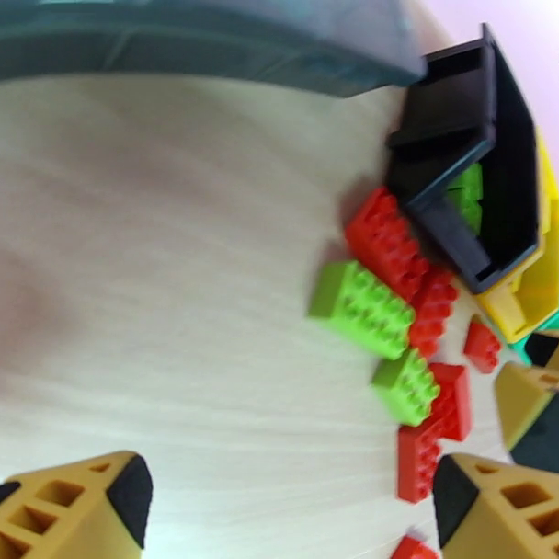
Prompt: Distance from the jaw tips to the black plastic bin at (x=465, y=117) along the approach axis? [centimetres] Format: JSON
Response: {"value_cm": 16.3}

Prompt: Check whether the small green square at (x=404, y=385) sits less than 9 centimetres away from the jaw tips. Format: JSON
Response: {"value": false}

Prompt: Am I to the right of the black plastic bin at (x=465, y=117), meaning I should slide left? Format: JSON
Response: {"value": false}

